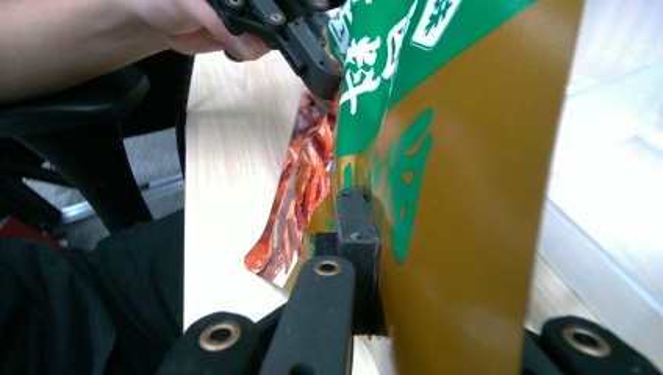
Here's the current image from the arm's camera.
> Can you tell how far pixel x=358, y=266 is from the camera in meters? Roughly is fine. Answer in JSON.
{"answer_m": 0.08}
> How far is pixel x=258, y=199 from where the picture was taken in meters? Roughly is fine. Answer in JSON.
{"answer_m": 0.27}
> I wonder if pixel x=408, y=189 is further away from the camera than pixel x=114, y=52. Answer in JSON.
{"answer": false}
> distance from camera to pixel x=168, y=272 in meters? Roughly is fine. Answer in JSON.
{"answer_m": 0.32}
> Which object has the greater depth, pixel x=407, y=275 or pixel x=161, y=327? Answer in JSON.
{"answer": "pixel x=161, y=327"}
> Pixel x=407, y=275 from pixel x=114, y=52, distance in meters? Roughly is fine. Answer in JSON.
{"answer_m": 0.34}
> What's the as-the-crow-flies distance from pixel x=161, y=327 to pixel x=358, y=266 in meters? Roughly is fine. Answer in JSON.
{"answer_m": 0.28}
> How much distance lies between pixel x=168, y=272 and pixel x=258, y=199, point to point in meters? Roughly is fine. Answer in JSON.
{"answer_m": 0.13}
